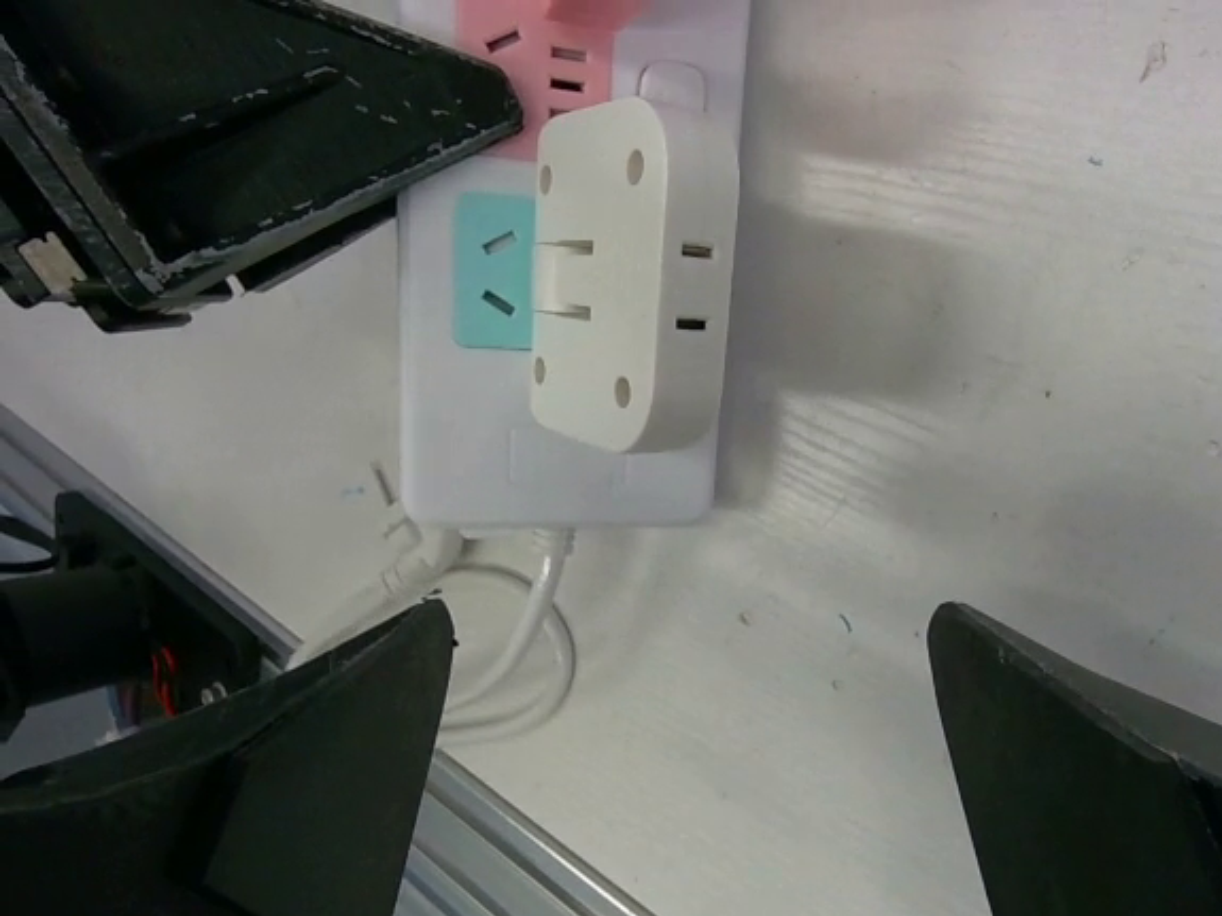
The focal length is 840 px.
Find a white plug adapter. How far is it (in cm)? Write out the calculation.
Position in the image: (640, 179)
Endpoints: (627, 452), (642, 99)
Size in the image = sqrt((642 - 627)**2 + (452 - 99)**2) = 353 px
Real size ~ 6.2 cm
Depth = focal length * real size / size in the image = 840 * 6.2 / 353 = 14.8 cm
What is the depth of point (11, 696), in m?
0.370
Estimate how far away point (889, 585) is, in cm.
21.3
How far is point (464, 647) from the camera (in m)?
0.312
